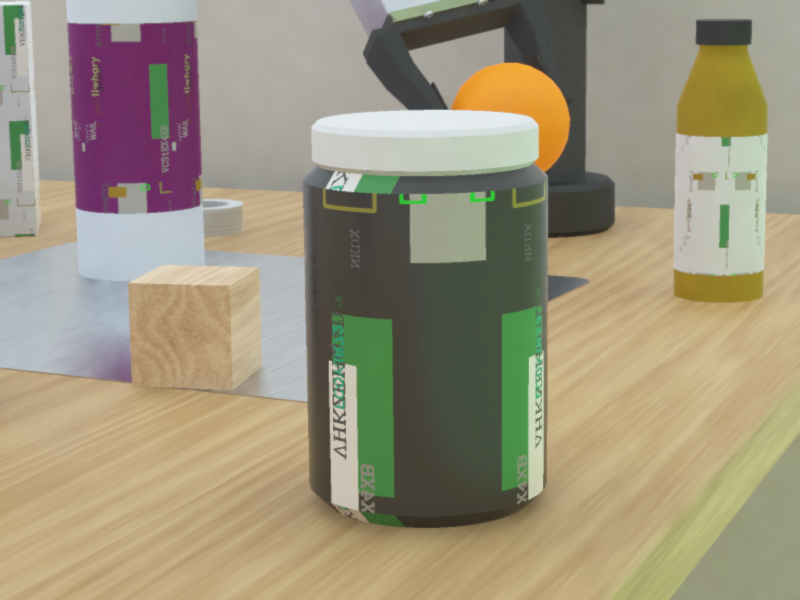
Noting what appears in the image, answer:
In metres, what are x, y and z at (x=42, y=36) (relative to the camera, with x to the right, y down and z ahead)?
(-0.307, -0.226, 1.575)

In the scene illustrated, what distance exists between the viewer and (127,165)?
1.067 metres

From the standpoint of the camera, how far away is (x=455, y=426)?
1.997 feet

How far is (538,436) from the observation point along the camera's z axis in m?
0.633

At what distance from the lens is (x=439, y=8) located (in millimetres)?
986

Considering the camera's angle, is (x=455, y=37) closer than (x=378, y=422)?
No

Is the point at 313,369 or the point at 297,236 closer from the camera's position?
the point at 313,369

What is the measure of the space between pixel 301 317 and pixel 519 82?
16.8 cm

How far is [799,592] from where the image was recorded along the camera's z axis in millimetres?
1402

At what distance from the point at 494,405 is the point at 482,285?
0.136ft

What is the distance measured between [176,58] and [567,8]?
28.7 cm

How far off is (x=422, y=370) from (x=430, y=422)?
0.018m

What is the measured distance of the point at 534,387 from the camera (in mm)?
627

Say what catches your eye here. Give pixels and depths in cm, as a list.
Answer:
- bottle (720, 170): 98.6 cm

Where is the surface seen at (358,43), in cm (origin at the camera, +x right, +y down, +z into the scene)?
(-3.3, -20.4, 146.2)

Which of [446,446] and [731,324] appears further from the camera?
[731,324]

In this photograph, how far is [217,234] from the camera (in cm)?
124.6

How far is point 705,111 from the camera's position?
3.227 ft
